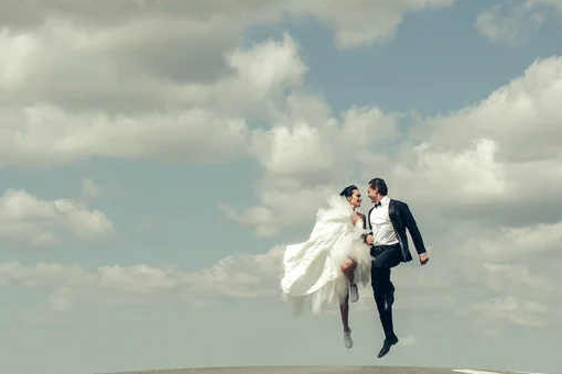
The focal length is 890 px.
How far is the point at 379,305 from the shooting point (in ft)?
45.0

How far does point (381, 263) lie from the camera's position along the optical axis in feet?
44.9

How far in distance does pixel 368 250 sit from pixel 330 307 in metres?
1.36

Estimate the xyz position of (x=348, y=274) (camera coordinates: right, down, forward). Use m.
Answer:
(1.13, 1.46, 14.83)

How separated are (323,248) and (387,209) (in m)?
1.83

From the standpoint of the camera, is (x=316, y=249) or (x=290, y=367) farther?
(x=316, y=249)

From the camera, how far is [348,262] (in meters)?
14.6

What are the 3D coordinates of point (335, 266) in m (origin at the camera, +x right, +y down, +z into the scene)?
(0.91, 1.34, 14.90)

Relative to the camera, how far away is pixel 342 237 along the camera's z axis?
14.8m

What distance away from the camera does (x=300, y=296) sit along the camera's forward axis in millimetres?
15595

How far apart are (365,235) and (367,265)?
489mm

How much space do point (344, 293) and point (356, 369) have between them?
9.32 feet

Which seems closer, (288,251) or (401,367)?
(401,367)

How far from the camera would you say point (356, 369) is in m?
12.2

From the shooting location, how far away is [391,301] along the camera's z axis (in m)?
13.7

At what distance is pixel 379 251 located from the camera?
45.6 ft

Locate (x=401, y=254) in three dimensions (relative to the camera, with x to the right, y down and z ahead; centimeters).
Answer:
(186, 105, 1372)

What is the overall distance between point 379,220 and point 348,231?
947mm

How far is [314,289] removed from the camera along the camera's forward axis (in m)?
15.3

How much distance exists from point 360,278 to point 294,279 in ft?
4.26
